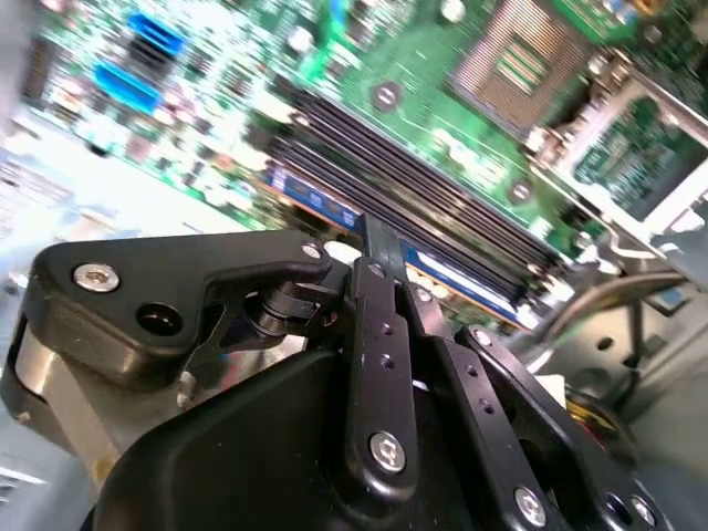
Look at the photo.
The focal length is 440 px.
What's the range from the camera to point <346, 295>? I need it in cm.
The estimated depth of point <346, 295> from the camera is 11.3 centimetres.

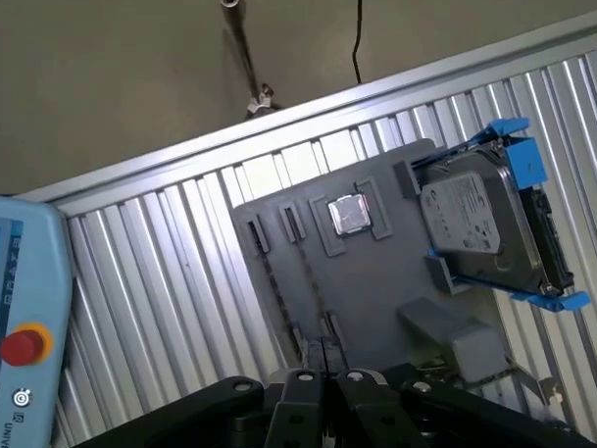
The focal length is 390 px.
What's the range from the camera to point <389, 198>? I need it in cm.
The estimated depth of point <389, 198> from the camera is 36.9 centimetres.

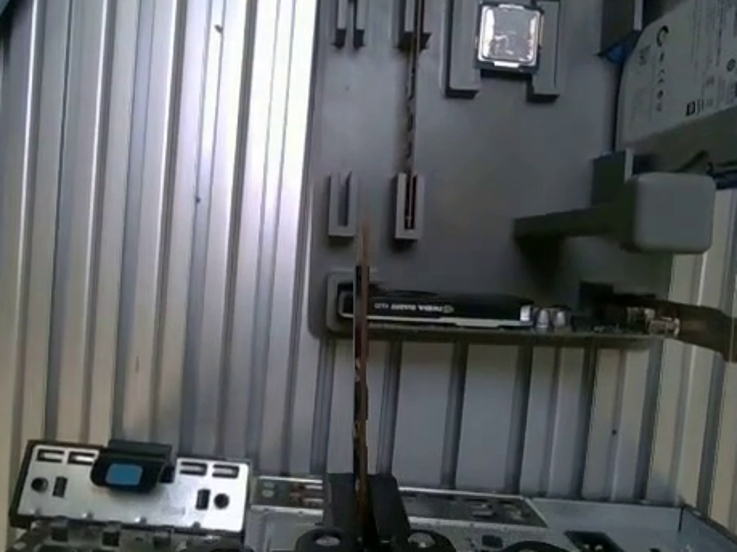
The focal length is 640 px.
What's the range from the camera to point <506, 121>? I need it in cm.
The estimated depth of point <506, 121> from the camera is 37.2 centimetres.

